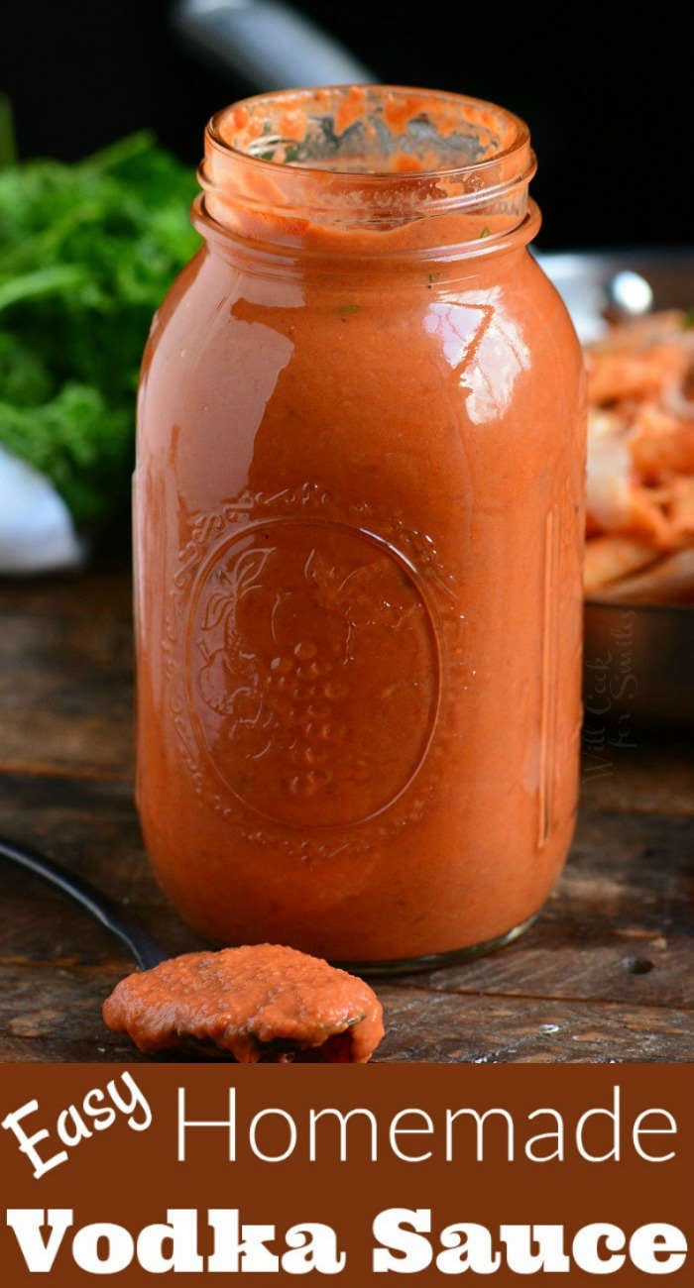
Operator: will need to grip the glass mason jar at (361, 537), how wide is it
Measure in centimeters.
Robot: 9.2 cm
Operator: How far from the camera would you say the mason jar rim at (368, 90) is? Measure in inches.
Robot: 21.7 in
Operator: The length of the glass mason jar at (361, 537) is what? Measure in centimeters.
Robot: 18.1 cm
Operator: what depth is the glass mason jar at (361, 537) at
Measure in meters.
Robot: 0.517 m
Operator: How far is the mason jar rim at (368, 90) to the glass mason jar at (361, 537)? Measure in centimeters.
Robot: 10.3 cm
